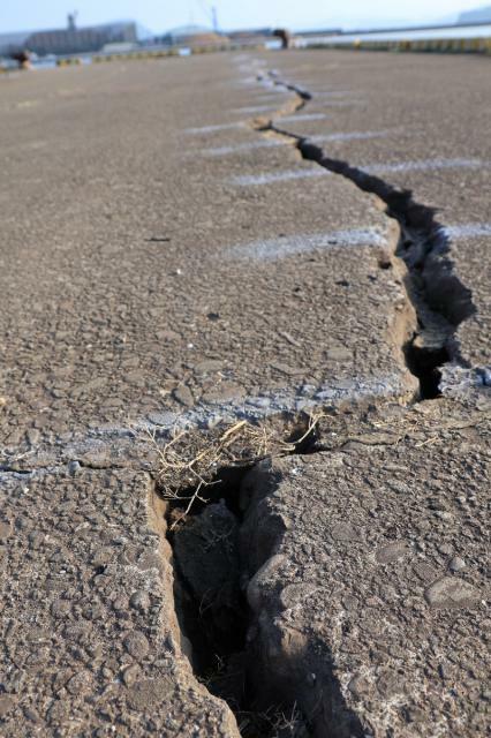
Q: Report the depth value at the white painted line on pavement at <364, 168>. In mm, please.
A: About 2345 mm
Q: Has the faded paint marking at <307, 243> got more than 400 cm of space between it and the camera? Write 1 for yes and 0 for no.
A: 0
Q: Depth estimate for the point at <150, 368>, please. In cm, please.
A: About 145.7 cm
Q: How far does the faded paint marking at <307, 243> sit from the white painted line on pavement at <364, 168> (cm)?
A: About 57.2 cm
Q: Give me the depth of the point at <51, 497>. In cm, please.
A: About 124.6 cm
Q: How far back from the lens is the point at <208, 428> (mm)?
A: About 1336 mm
